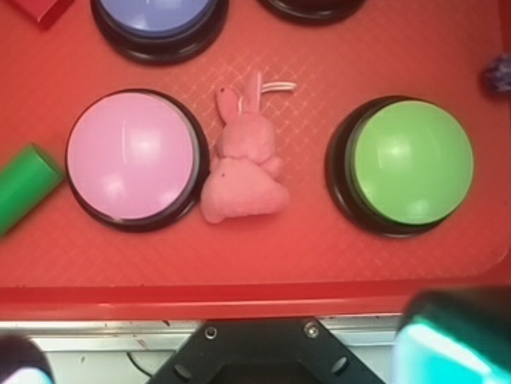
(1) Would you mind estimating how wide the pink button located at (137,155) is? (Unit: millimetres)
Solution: 73 millimetres
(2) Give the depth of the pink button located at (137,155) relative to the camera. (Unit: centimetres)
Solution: 24.8 centimetres
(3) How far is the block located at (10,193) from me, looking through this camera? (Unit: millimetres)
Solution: 256 millimetres
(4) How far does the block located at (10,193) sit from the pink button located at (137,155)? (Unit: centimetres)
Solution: 7.8 centimetres
